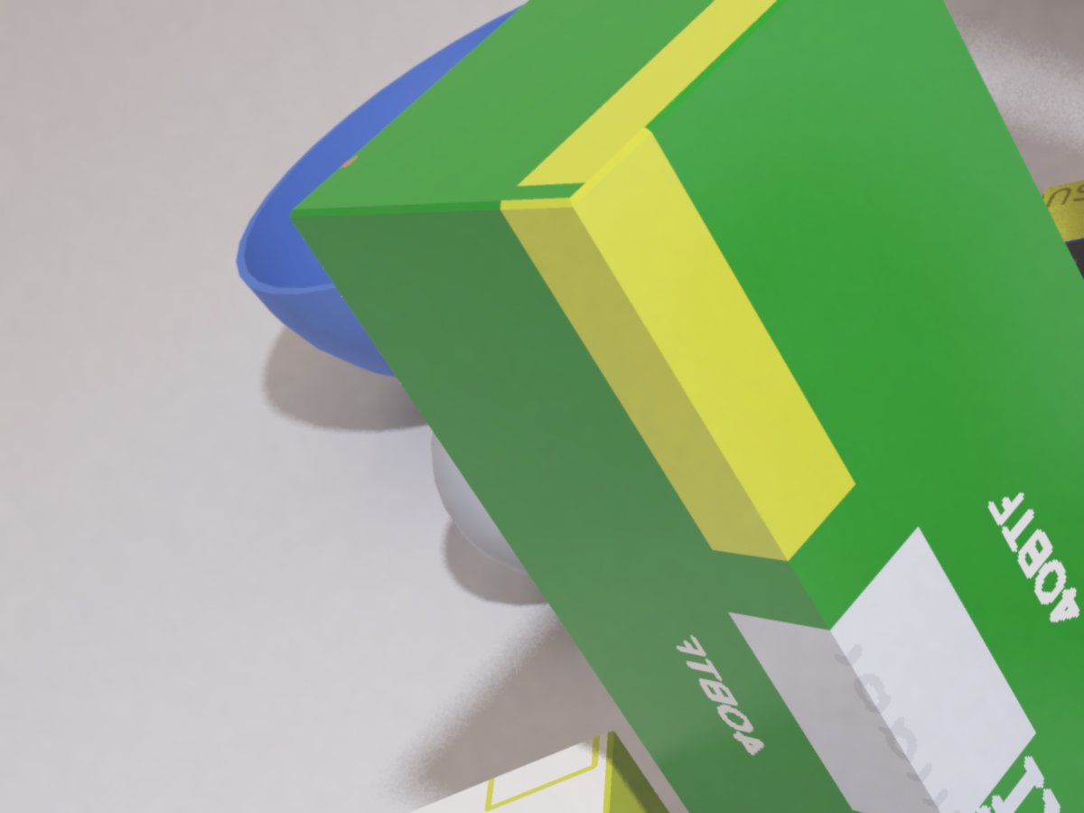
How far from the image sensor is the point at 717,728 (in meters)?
0.350

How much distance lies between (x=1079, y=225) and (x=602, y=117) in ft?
1.056

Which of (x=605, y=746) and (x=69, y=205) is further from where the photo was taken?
(x=69, y=205)

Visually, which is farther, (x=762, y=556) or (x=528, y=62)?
(x=528, y=62)

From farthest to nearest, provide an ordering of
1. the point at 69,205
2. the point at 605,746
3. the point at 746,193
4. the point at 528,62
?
the point at 69,205 > the point at 605,746 > the point at 528,62 > the point at 746,193

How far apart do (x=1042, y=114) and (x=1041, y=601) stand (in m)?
0.386

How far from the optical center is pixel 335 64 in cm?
114.6

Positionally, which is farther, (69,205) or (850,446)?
(69,205)

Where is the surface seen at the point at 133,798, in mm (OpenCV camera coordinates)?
(-114, 109, 640)

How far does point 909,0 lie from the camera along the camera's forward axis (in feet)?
1.012

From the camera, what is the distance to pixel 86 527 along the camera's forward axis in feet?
2.692

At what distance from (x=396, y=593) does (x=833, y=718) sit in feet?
1.130

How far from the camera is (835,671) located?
0.312 m

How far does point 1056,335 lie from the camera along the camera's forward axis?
0.329 meters

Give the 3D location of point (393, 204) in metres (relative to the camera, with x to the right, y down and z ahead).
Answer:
(-0.020, -0.027, 0.309)

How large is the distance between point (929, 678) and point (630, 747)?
224 mm

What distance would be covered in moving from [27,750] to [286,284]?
0.559 ft

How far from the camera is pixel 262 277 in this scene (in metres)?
0.738

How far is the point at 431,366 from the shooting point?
0.332 m

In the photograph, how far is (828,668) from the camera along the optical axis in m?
0.313

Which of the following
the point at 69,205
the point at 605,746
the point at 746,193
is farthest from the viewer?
the point at 69,205

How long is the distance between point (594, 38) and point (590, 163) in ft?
0.145

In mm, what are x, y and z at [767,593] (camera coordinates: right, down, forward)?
(30, 25, 310)
